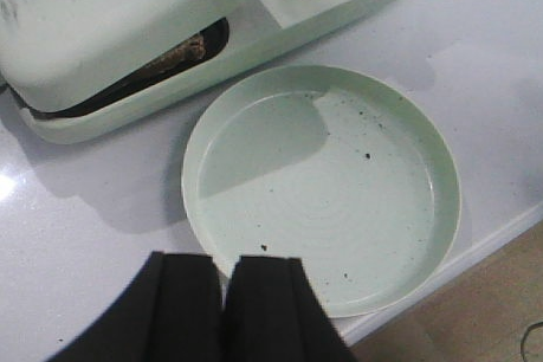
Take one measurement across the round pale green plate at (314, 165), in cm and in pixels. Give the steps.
True span ≈ 18.5 cm
Opposite edges: (191, 134), (453, 237)
Span in the image = √((453 - 191)² + (237 - 134)²) = 282 px
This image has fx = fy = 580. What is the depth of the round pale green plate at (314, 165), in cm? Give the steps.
Depth = focal length · true span / span in the image = 580 · 18.5 / 282 = 38.0 cm
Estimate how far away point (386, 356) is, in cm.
114.2
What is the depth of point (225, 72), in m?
0.397
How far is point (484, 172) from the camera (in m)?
0.413
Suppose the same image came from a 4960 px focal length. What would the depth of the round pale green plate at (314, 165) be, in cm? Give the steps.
Depth = focal length · true span / span in the image = 4960 · 18.5 / 282 = 325.4 cm
